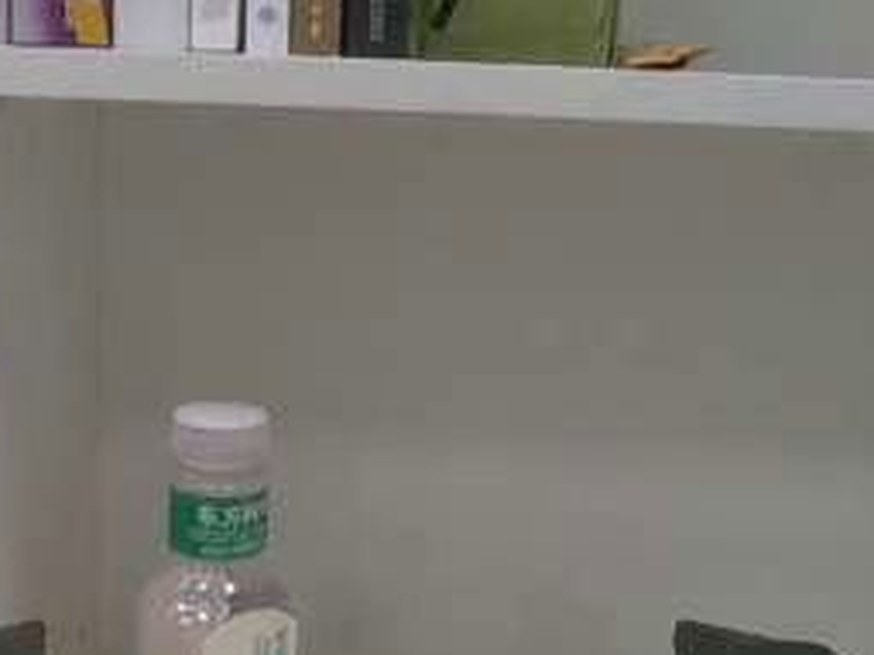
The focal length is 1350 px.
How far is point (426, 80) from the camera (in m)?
0.48
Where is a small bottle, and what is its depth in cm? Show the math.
Location: (214, 625)
Edge pixels: (153, 583), (279, 586)
Size in the image = √((279 - 153)² + (586 - 583)²) = 126 px
Physical size ≈ 5.2 cm
Depth = focal length · physical size / size in the image = 1350 · 5.2 / 126 = 55.7 cm
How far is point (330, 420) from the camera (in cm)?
75.9
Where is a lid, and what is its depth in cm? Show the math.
Location: (214, 437)
Edge pixels: (173, 437), (269, 437)
Size in the image = 269 - 173 = 96 px
Physical size ≈ 3.8 cm
Depth = focal length · physical size / size in the image = 1350 · 3.8 / 96 = 53.4 cm
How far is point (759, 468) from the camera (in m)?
0.75
